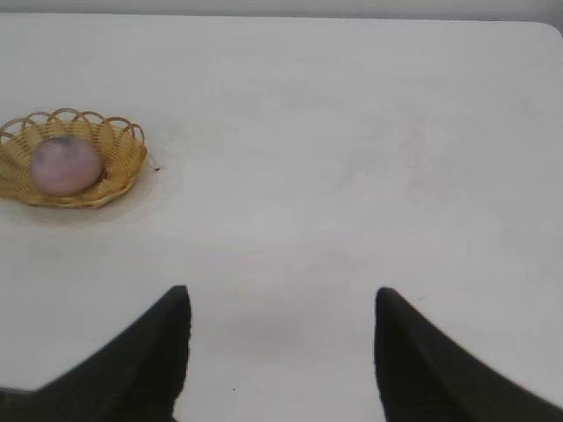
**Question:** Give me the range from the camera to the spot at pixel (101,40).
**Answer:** As far as I can tell, the spot at pixel (101,40) is 24.5 inches from the camera.

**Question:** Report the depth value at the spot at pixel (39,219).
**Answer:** From where the picture was taken, the spot at pixel (39,219) is about 16.8 inches away.

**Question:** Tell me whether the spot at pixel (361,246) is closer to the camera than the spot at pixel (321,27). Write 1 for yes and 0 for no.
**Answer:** 1

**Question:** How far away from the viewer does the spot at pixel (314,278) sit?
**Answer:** The z-distance from the camera to the spot at pixel (314,278) is 14.7 inches.

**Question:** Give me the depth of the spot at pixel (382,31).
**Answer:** The z-distance from the camera to the spot at pixel (382,31) is 23.9 inches.

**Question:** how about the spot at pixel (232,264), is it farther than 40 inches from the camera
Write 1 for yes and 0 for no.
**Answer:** 0

